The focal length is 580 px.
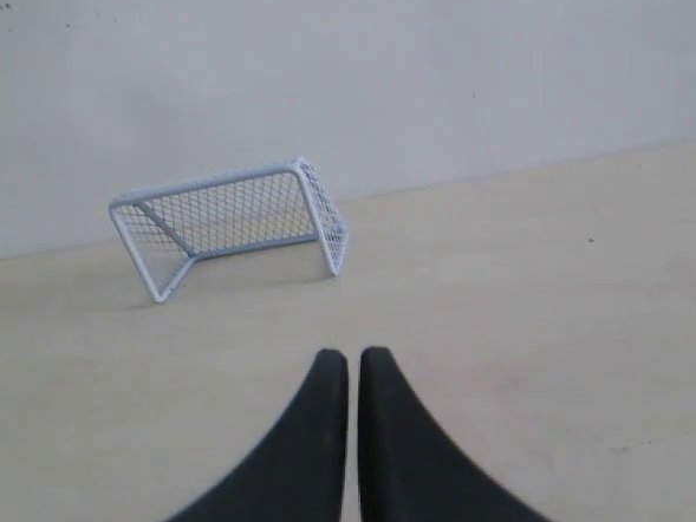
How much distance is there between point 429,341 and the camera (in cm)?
43.7

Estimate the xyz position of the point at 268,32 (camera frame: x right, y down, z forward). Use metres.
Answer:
(-0.082, -0.238, 0.600)

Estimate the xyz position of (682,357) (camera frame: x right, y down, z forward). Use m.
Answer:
(0.205, 0.059, 0.360)

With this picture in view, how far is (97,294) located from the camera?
65.9 cm

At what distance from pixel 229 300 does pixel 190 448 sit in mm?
182

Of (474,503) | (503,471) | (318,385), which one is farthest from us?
(503,471)

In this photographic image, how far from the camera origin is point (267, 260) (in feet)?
2.035

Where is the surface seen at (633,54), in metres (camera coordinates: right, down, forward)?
(0.281, -0.203, 0.565)

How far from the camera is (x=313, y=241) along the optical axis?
632mm

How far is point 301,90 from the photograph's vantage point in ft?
2.070

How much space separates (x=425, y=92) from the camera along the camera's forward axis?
613 millimetres

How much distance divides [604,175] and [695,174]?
79 mm

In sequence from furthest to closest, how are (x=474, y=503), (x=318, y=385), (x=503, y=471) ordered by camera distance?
(x=503, y=471) → (x=318, y=385) → (x=474, y=503)

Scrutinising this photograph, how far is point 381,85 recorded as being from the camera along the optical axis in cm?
61.6

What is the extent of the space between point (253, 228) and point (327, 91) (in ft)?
0.594

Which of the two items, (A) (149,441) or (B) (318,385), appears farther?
(A) (149,441)

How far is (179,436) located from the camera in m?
0.424

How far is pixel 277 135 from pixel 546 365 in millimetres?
411

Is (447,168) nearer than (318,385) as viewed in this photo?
No

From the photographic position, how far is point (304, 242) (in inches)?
24.99

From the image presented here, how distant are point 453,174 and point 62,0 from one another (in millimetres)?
459

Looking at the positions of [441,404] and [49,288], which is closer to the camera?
[441,404]

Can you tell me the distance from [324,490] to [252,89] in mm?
616
